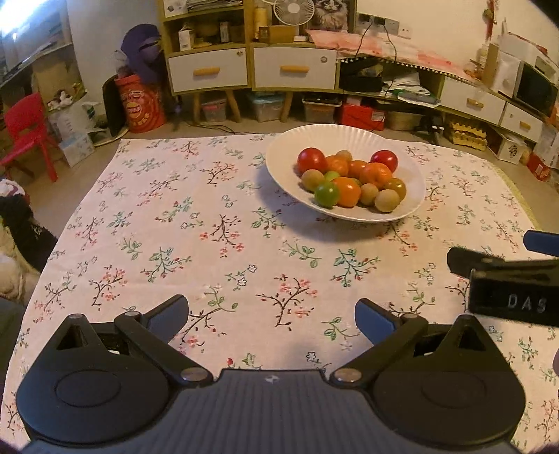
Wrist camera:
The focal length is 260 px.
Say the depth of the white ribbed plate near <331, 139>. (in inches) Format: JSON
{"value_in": 14.4}
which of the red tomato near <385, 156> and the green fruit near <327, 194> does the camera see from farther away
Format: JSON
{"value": "red tomato"}
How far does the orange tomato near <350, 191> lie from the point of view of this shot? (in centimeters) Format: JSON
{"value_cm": 26.8}
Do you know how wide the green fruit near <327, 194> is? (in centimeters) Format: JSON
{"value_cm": 2.6}
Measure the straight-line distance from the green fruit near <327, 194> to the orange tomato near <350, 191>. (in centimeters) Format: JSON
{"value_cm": 3.3}
